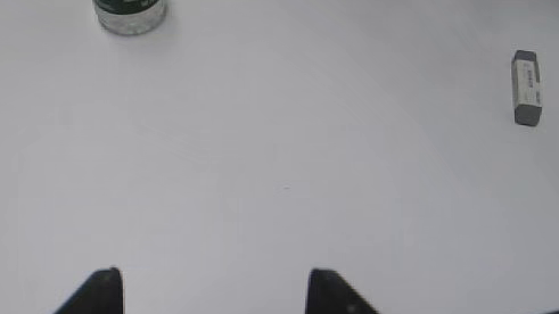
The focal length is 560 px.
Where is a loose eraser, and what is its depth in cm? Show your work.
Location: (527, 88)
Edge pixels: (513, 89), (541, 87)
Size in pixels = √((541 - 513)² + (89 - 87)²) = 28 px
Physical size ≈ 2.0 cm
Depth = focal length × physical size / size in pixels = 560 × 2.0 / 28 = 40.0 cm
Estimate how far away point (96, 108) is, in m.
0.424
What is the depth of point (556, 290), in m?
0.346
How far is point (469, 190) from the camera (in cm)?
38.4
